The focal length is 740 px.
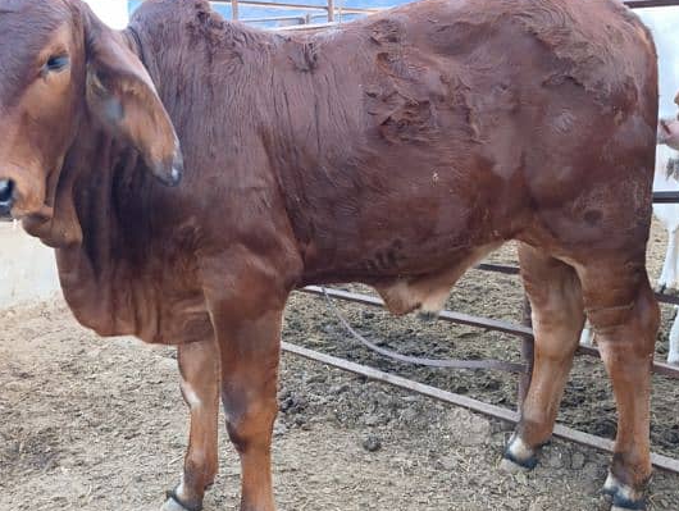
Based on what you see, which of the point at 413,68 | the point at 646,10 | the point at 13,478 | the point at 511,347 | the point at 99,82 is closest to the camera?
the point at 99,82

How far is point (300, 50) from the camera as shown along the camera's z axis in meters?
2.37

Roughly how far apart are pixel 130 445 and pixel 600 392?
2.20m

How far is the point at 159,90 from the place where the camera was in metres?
2.18

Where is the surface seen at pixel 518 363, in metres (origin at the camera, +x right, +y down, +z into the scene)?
(0.77, 0.46, 3.26)

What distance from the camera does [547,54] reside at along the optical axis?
2375mm

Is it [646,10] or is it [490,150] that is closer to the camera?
[490,150]

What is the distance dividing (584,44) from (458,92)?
441 millimetres

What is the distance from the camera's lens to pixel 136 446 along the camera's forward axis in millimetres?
3217

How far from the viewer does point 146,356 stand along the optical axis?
4.10 m

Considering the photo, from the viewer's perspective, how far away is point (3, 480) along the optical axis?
2.94m

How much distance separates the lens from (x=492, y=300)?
4.85 m

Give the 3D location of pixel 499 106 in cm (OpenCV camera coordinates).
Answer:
(49, -46, 235)

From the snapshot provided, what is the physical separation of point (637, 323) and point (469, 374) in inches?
48.2

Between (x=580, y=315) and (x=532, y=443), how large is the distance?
0.55m

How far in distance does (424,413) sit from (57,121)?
2.22m

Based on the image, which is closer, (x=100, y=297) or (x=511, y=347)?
(x=100, y=297)

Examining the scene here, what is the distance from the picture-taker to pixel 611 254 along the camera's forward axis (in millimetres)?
2563

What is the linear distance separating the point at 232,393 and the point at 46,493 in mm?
1132

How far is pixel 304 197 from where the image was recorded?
228 centimetres

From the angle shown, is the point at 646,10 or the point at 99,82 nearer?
the point at 99,82

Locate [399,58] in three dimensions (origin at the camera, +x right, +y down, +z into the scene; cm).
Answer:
(18, -61, 233)

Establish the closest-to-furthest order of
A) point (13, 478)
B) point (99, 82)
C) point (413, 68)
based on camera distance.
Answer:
point (99, 82) < point (413, 68) < point (13, 478)
